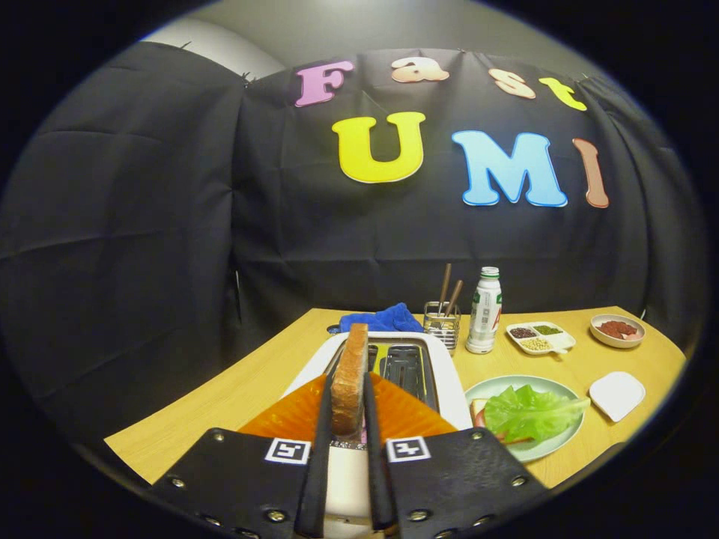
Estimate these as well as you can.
What's the depth to pixel (156, 211)? (Unit: millimeters) Reply in plain English.
Answer: Depth: 534 millimeters.
Based on this photo, what's the distance between the white toaster located at (452, 393) and the leafy greens located at (527, 409)? (Unit: millimeters) Reply in plain English.
Answer: About 221 millimeters apart.
Along the viewing direction, how far away is the leafy greens located at (527, 409)? (Unit: millimeters) Reply in plain English.
Answer: It's 214 millimeters away.
Say the depth of the white toaster located at (452, 393). (Unit: millimeters) Reply in plain English.
Answer: 132 millimeters, roughly.
Distance of pixel (421, 195) from the lens? (Unit: millimeters) Reply in plain English.
Answer: Close to 660 millimeters.
Which is farther away in this picture, pixel (245, 227) or pixel (144, 262)? Reply in plain English.
Answer: Looks like pixel (245, 227).
Tell me if pixel (316, 171) is beyond 1000 millimeters from the camera. (Y/N)
Answer: N
What's the camera depth reading for pixel (519, 175)? (Unit: millimeters) Reply in plain English.
Answer: 559 millimeters or so.
